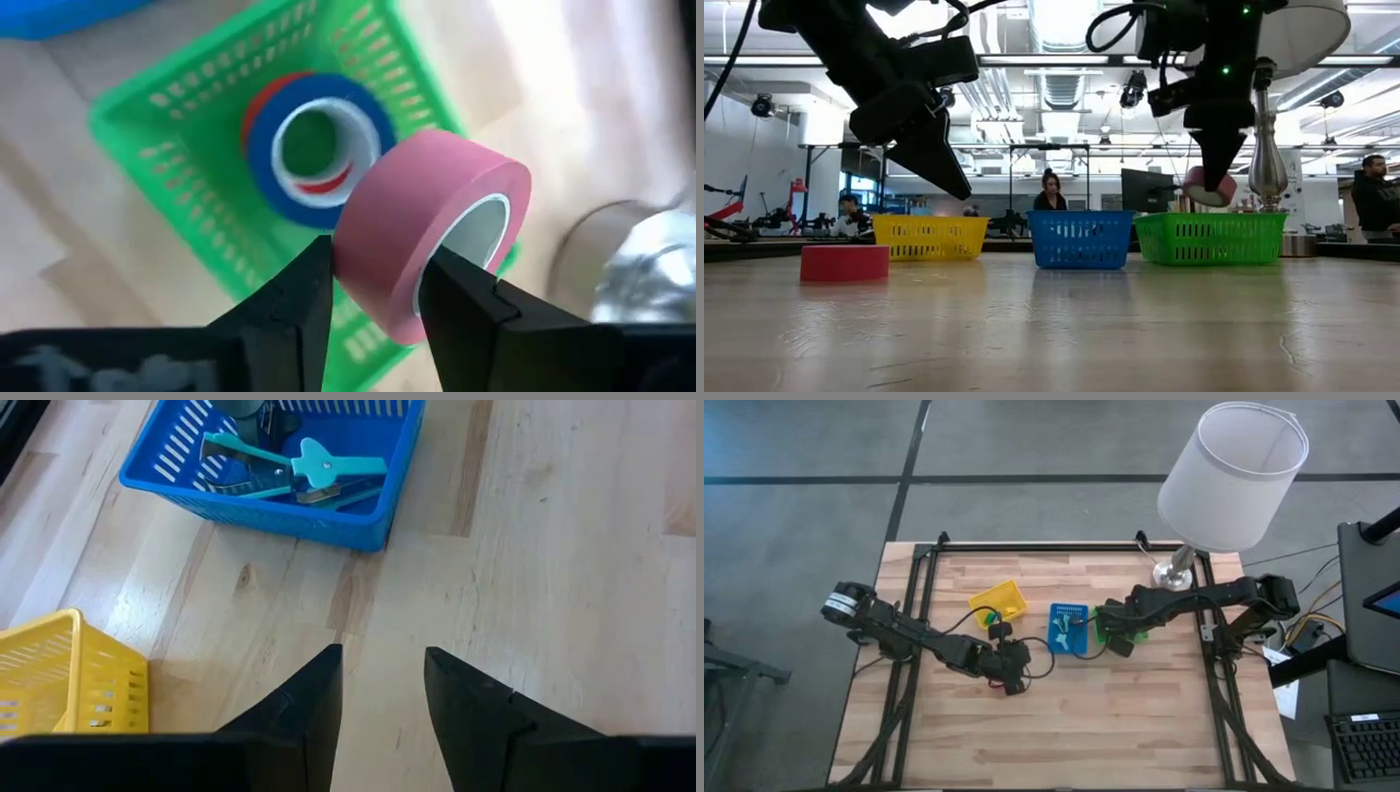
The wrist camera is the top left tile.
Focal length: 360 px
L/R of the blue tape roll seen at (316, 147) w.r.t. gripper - Left.
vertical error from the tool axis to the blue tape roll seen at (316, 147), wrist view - Up 1.3 cm.
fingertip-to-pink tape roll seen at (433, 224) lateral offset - Right 0.9 cm.
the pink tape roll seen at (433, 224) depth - 8.0 cm.
